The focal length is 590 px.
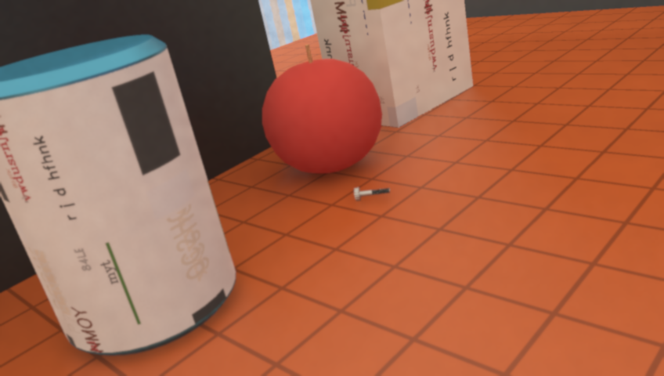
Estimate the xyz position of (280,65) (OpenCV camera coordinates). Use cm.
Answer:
(-6.1, -14.7, 70.4)

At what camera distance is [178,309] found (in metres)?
0.22

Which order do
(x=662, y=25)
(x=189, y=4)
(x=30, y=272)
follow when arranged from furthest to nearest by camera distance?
(x=662, y=25) → (x=189, y=4) → (x=30, y=272)

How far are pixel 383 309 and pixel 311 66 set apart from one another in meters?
0.16

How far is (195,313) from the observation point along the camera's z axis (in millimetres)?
229

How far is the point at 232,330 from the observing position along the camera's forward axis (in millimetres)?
230

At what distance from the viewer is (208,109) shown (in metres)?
0.38

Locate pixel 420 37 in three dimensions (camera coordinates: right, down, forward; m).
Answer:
(0.061, -0.105, 0.410)

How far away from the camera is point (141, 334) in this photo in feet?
0.72

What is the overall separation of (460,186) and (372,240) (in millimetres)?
64

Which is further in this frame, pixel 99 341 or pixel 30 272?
pixel 30 272

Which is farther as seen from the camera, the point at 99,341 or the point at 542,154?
the point at 542,154

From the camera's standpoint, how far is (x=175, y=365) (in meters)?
0.22

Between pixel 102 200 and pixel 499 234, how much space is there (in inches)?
6.37

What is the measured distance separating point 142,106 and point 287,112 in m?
0.13

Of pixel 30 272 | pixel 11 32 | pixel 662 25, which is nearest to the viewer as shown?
pixel 11 32

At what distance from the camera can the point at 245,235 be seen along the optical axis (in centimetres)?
30.4

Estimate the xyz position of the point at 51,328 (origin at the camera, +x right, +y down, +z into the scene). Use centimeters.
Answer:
(-12.3, 6.2, 25.8)

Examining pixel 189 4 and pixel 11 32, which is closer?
pixel 11 32

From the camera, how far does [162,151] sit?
0.21 m

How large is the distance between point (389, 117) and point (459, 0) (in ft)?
0.35

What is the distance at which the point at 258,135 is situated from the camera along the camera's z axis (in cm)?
41.7
